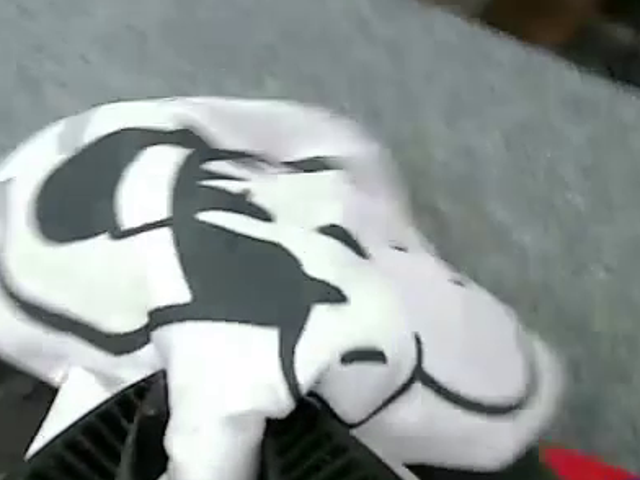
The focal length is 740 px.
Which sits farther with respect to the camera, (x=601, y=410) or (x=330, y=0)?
(x=330, y=0)

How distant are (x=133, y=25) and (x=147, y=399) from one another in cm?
29.7

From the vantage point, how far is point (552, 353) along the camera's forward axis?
1.069ft

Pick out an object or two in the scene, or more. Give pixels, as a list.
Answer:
- white shirt [221,248]

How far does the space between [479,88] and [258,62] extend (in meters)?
0.106

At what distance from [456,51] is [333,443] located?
0.302 meters

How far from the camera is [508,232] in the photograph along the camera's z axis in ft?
1.129

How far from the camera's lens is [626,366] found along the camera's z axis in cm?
32.6

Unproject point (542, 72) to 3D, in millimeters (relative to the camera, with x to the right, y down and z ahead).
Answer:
(105, -80, 375)

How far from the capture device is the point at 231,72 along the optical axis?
0.366 meters

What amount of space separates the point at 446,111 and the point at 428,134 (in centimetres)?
1.5

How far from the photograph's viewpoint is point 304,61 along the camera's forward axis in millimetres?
370

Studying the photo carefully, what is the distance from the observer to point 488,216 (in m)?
0.346

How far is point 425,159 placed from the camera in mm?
354

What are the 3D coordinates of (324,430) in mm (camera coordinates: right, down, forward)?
(1, 28, 110)

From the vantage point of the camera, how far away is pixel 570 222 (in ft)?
1.142
